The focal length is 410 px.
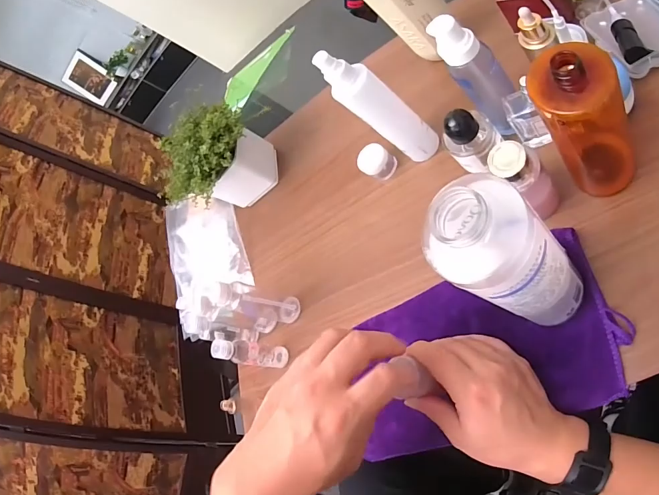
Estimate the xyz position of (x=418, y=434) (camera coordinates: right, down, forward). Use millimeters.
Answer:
(86, 188, 373)

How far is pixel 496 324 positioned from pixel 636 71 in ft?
0.96

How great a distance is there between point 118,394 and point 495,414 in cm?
125.1

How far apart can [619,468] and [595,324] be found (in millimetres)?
125

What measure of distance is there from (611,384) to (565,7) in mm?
412

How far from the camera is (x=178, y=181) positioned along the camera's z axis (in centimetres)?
59.1

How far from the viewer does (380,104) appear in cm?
39.7

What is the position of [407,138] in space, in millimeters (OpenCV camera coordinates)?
(85, -123, 440)

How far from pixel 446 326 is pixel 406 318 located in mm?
52

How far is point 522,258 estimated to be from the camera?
0.656ft

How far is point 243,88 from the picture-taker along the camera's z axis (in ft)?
7.72

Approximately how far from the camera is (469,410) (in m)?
0.27

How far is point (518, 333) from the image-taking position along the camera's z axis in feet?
1.08

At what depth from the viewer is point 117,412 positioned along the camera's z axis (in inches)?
43.59

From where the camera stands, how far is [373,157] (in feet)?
1.61

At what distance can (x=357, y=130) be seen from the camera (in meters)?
0.56

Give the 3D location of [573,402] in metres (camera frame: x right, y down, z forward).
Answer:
(0.201, 0.129, 0.278)

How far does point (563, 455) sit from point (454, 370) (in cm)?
11.2
